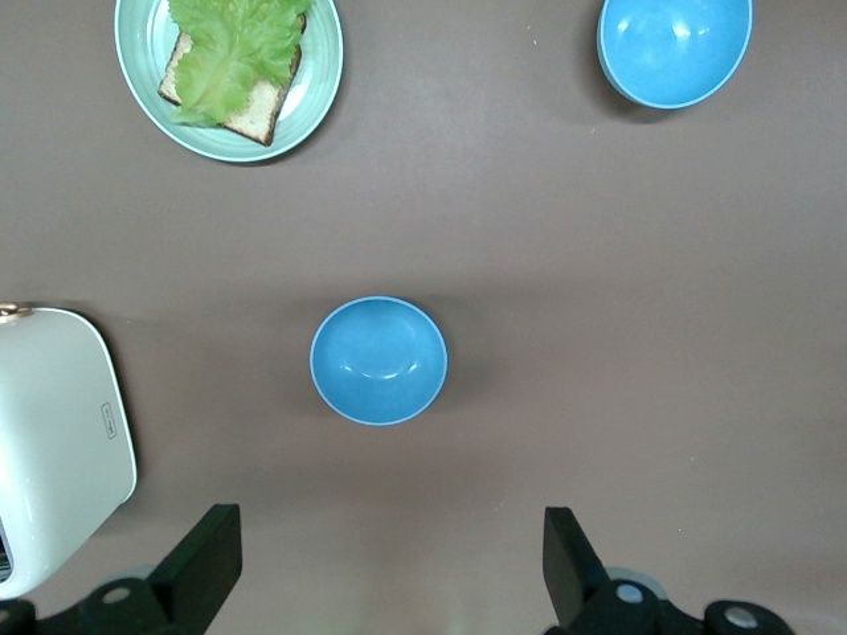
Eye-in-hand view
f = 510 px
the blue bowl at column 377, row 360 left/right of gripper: Left
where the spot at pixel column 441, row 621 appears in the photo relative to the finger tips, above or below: Below
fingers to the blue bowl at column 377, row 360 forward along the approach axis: 385mm
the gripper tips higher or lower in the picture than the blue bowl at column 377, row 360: Lower
